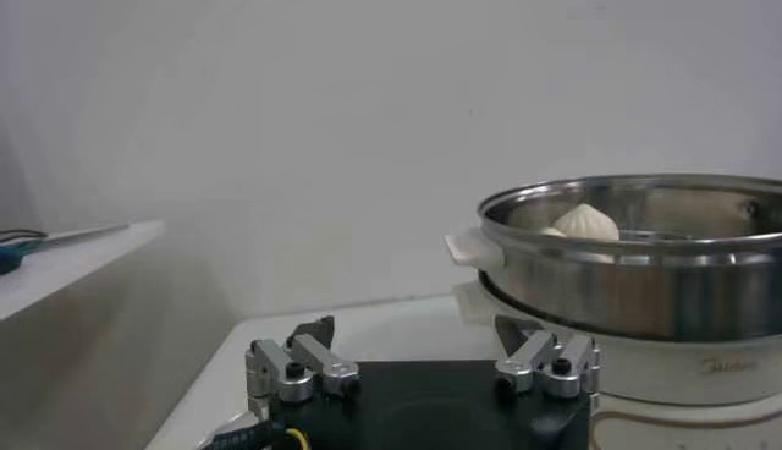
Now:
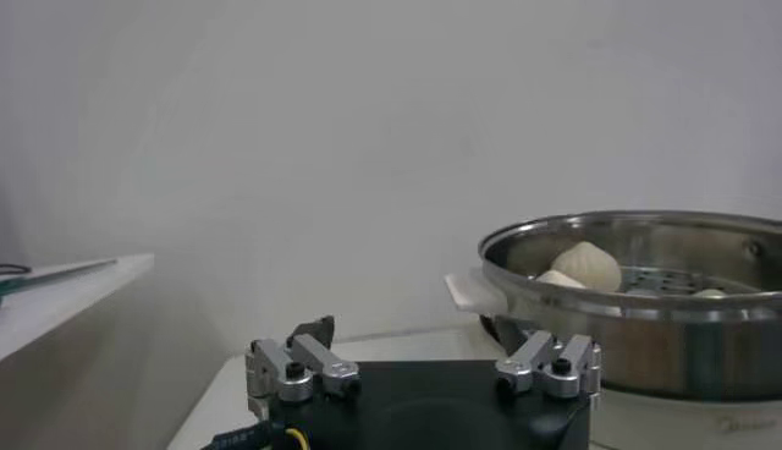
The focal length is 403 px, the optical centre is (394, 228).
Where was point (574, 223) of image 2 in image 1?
[574, 187]
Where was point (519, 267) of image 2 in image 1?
[519, 225]
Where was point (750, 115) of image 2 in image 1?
[757, 82]
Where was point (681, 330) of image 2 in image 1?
[671, 276]
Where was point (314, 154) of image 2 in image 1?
[317, 122]
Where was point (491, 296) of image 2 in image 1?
[489, 251]
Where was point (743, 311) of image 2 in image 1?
[732, 255]
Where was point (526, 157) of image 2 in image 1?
[528, 125]
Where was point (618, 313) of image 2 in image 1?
[612, 261]
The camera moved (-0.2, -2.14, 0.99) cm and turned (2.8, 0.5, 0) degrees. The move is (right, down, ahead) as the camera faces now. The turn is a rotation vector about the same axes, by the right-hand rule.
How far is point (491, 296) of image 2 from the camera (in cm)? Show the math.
In image 1: (489, 251)
Lens distortion: small
Without the rotation = (489, 251) rotated by (-2.8, -0.5, 0) degrees = (486, 271)
Shift in y = 271 - 296 = -25 px
Pixels from centre = 271 - 228 = 43 px
Depth = (focal length × move down - pixels from centre × move ahead) / shift = (403 × (-2.14) - 43 × 0.99) / (-25) = (-862.42 - 42.57) / (-25) = -904.99 / (-25) = 36.2 cm
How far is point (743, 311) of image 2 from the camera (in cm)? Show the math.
In image 1: (732, 255)
Lens distortion: small
Without the rotation = (732, 255) rotated by (-2.8, -0.5, 0) degrees = (728, 275)
Shift in y = 275 - 311 = -36 px
Pixels from centre = 275 - 228 = 47 px
Depth = (focal length × move down - pixels from centre × move ahead) / shift = (403 × (-2.14) - 47 × 0.99) / (-36) = (-862.42 - 46.53) / (-36) = -908.95 / (-36) = 25.2 cm
